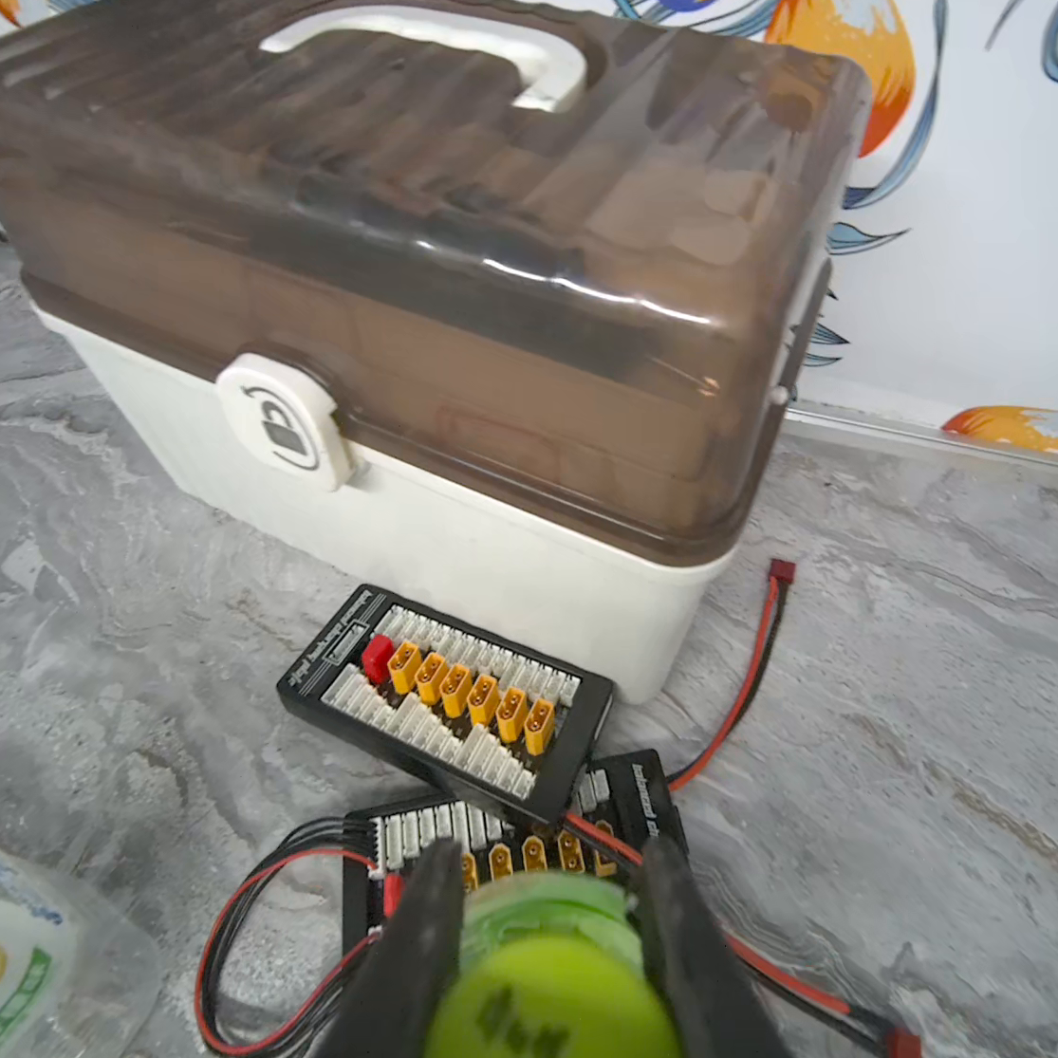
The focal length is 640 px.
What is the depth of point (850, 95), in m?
0.23
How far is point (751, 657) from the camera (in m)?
0.33
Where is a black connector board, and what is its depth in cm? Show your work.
Pixel: (479, 714)
Edges: (311, 642), (583, 761)
Span in pixels = sqrt((583 - 311)**2 + (761 - 642)**2) = 297 px
Actual span ~ 13.9 cm
Distance = focal length * actual span / span in pixels = 640 * 13.9 / 297 = 30.0 cm
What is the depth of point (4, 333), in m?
0.49
